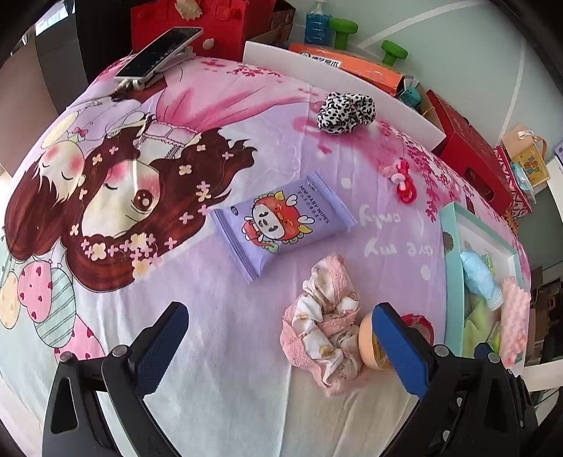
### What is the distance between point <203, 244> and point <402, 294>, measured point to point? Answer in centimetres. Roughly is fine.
Roughly 19 cm.

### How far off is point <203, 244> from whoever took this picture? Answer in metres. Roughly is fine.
Depth: 0.16 m.

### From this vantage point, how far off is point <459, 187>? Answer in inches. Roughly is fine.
Roughly 12 in.

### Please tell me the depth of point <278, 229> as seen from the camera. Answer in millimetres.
Somewhere near 163 mm.

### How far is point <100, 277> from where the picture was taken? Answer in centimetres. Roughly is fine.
Estimated at 13 cm.

